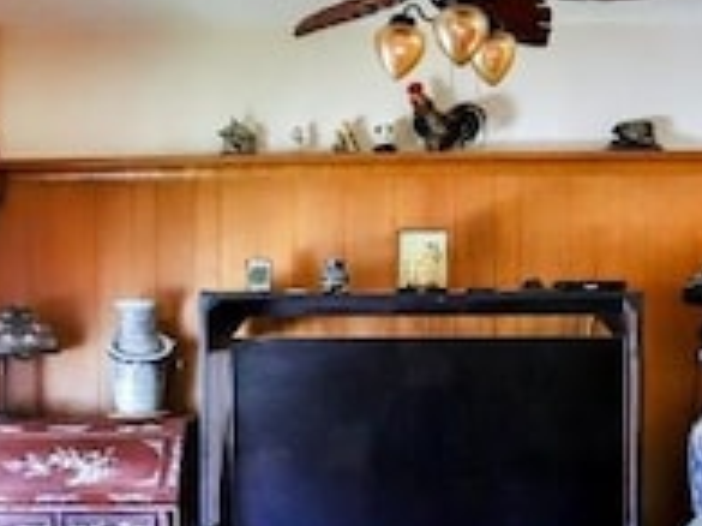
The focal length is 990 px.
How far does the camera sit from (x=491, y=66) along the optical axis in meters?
2.40

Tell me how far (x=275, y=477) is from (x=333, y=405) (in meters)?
0.34

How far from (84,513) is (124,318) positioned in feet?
2.44

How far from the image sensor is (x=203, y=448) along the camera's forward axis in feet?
11.9

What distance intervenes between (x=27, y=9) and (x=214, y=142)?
2.72 ft

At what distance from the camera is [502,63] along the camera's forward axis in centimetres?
239

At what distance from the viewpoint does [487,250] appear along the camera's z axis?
3.89m

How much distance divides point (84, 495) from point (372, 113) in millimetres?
1813

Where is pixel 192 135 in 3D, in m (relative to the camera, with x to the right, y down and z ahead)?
(-0.62, -0.49, 4.02)

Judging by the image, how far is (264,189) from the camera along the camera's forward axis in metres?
3.96

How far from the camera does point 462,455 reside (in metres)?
3.52

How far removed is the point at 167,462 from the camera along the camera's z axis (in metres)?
3.51

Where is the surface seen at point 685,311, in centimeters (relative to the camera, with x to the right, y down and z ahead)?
(132, 20, 382)

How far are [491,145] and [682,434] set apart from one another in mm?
1356

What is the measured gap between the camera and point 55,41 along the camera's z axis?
4.11 m

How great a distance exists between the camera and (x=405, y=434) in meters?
3.54

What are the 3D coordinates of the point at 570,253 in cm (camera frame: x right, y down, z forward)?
(87, -3, 387)

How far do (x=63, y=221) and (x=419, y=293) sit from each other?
1487 mm
